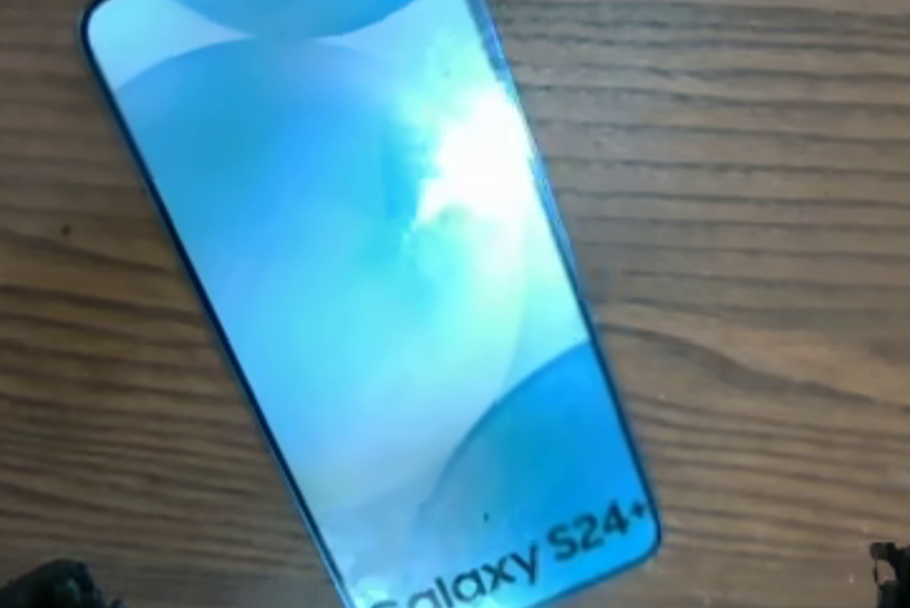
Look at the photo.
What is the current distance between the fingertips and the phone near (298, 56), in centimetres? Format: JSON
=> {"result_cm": 11.3}
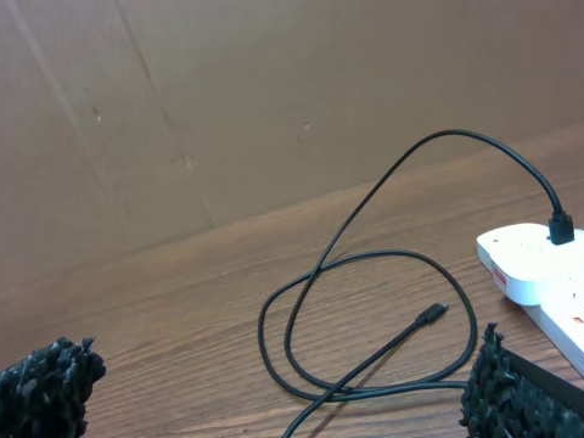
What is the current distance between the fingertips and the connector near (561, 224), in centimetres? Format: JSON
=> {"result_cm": 26.9}
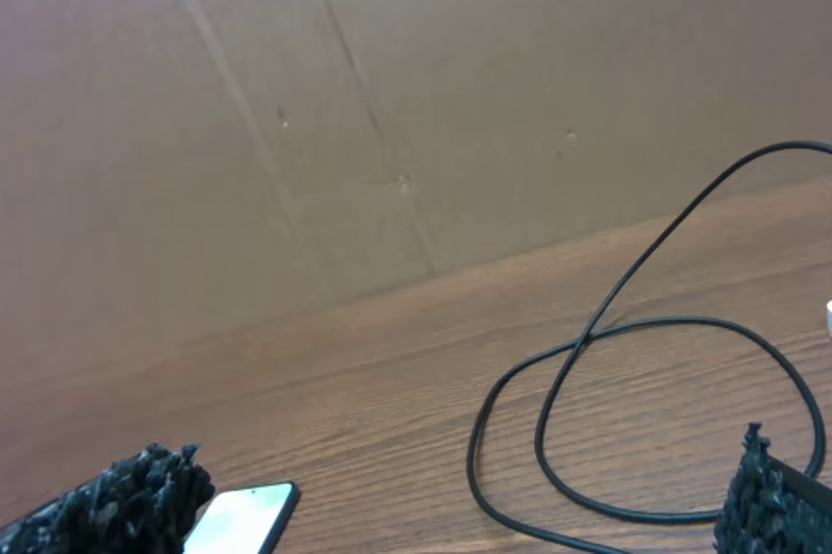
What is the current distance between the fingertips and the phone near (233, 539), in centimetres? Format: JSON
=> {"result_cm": 34.8}
